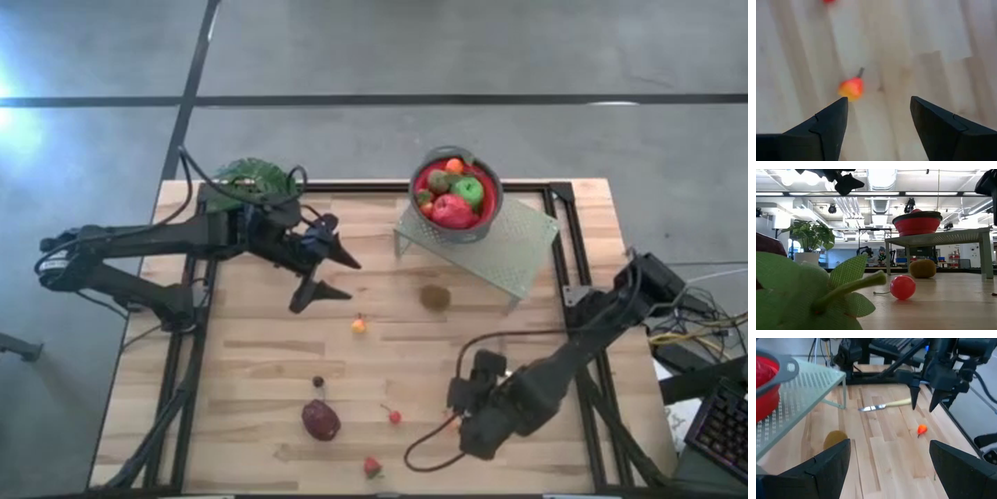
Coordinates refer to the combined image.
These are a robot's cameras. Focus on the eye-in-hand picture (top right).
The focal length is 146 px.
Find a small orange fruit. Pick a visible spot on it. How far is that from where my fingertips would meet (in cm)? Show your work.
Where the fingertips would meet: at (883, 104), depth ≈ 10.9 cm
Small orange fruit: at (850, 87), depth ≈ 17.6 cm
Forward = object depth − fingertip depth = 17.6 − 10.9 = 6.7 cm
Right of the fingertips ≈ -3.3 cm
Down from the fingertips ≈ -0.8 cm
Distance = √(forward² + right² + down²) = √(6.7² + (-3.3)² + (-0.8)²) = 7.5 cm
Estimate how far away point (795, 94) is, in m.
0.192
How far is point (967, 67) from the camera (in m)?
0.199
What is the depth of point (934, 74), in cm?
19.7
